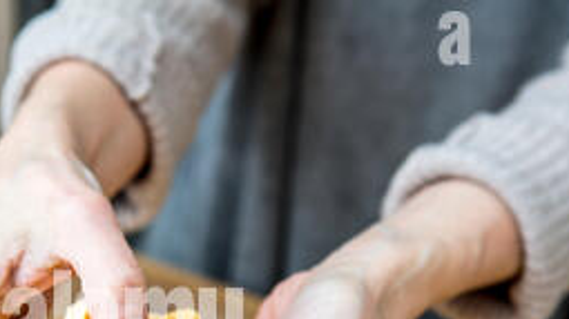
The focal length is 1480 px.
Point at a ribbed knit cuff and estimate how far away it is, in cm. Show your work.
Location: (121, 65)
Edge pixels: (56, 12), (166, 192)
Apparent size = √((166 − 56)² + (192 − 12)²) = 211 px
True size ≈ 8.0 cm
Depth = focal length × true size ÷ apparent size = 1480 × 8.0 ÷ 211 = 56.1 cm
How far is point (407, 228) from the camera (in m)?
0.53
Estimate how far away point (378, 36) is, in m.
0.63
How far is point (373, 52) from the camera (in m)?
0.63
